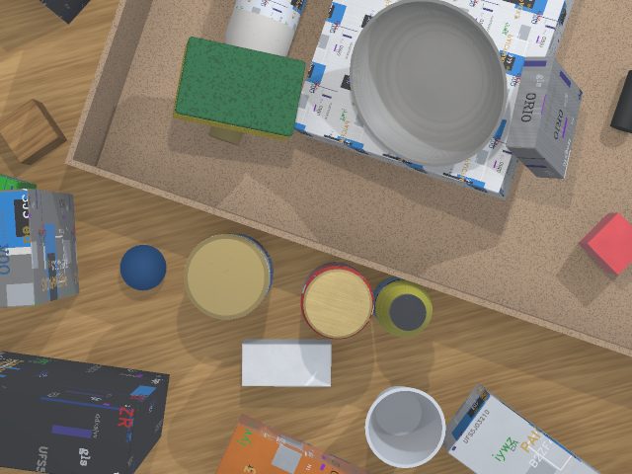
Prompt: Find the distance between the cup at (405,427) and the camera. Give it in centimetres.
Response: 117.6 cm

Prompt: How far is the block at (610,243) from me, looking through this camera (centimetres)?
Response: 113.5 cm

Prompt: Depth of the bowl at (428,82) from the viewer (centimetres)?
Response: 107.5 cm

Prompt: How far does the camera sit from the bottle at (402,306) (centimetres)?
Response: 102.7 cm

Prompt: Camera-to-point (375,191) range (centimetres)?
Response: 117.5 cm

